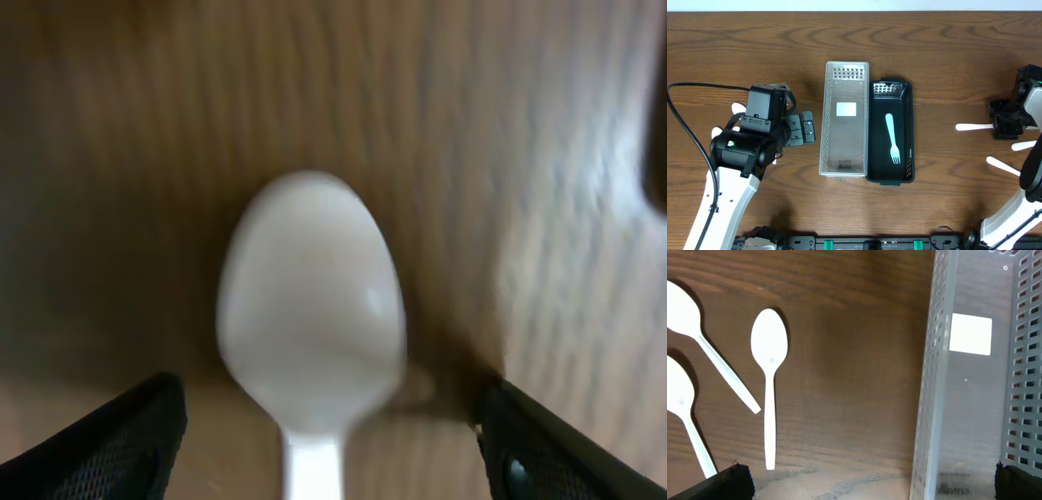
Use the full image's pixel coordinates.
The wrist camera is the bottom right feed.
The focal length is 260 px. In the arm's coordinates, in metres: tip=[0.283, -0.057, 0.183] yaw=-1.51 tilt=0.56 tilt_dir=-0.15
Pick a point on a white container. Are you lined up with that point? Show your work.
White container: at (998, 386)
Going straight down, the gripper lands at: (847, 432)
Error right in the picture ≈ 0.179 m
Error up in the picture ≈ 0.052 m
Picture right, in the arm's axes = (cos(yaw), sin(yaw)) = (cos(-1.51), sin(-1.51)) = (0.061, -0.998)
Picture up, in the arm's axes = (-sin(yaw), cos(yaw)) = (0.998, 0.061)
Move = error right × picture right + error up × picture up = 0.179 × (0.061, -0.998) + 0.052 × (0.998, 0.061) = (0.063, -0.175) m
Target = tip + move = (0.283, -0.057) + (0.063, -0.175) = (0.346, -0.232) m
Distance to move = √(0.063² + (-0.175)²) = 0.186 m
Lined up (within 0.02 m)? 0.186 ≥ 0.02, so no
